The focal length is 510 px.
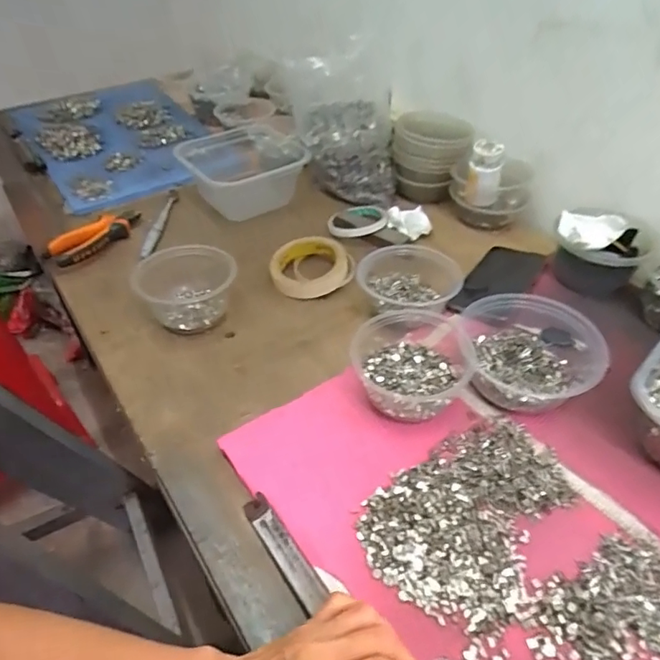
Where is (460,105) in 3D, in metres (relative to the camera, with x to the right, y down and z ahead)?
(0.243, -0.417, 0.937)

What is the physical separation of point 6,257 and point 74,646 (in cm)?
151.2

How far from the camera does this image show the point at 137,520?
1010 millimetres

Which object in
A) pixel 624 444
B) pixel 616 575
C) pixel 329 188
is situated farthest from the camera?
pixel 329 188

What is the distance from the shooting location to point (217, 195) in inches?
29.41

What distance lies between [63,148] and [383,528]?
85.9cm

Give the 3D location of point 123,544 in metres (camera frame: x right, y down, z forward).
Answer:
(-0.476, 0.496, 1.168)

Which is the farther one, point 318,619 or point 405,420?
point 405,420

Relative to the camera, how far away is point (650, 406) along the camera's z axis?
0.420 m

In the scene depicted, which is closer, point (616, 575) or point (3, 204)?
point (616, 575)

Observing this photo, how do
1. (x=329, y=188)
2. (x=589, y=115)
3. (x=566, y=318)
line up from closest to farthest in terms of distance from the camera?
(x=566, y=318), (x=589, y=115), (x=329, y=188)

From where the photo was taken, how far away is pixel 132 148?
36.42 inches

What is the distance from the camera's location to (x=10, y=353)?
3.817 feet

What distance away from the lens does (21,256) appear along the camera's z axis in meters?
1.527

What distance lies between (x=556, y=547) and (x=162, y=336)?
444 mm

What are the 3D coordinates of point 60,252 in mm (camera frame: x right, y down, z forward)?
(-364, -105, 684)

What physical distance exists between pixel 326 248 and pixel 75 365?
1.103 meters

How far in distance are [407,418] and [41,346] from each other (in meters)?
1.427

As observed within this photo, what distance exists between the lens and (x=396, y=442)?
1.555 ft

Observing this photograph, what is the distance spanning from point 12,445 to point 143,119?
0.642m

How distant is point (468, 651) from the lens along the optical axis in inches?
13.57

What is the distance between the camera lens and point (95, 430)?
4.773 ft

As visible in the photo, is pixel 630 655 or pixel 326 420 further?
pixel 326 420
